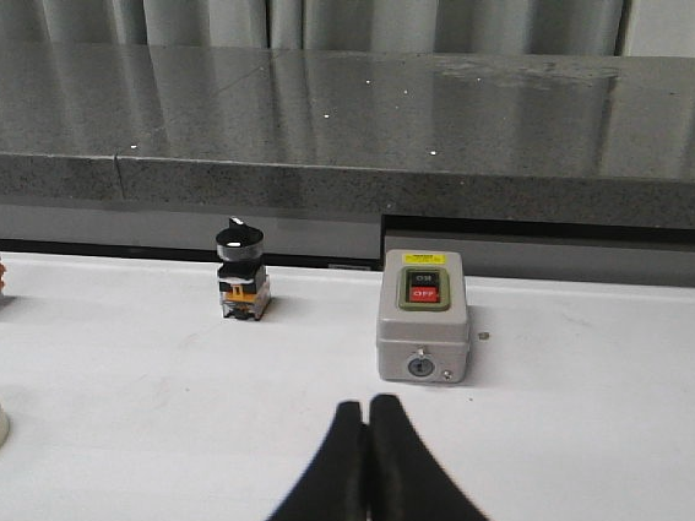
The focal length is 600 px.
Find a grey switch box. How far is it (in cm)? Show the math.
Position in the image: (422, 315)
Opposite edges: (378, 316), (467, 316)
Apparent size = 467 - 378 = 89 px
Actual size ~ 5.6 cm
Distance from the camera = focal length * actual size / apparent size = 600 * 5.6 / 89 = 37.8 cm
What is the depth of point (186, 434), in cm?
35.6
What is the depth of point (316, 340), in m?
0.439
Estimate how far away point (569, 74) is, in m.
0.835
